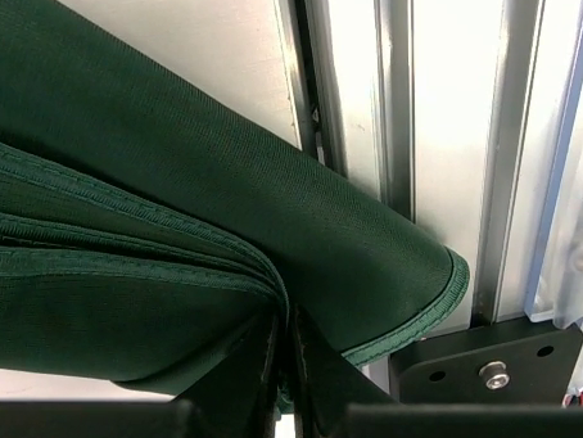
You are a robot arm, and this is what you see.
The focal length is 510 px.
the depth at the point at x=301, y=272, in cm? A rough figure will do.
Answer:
~14 centimeters.
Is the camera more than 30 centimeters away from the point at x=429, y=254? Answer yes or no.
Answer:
No.
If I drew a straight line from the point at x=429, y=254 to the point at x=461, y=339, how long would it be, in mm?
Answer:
~53 millimeters.
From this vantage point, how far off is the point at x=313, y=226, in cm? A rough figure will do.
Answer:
~13 centimeters.
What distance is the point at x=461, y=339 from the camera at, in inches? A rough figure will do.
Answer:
~7 inches.
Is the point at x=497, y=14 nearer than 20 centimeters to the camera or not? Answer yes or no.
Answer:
Yes.
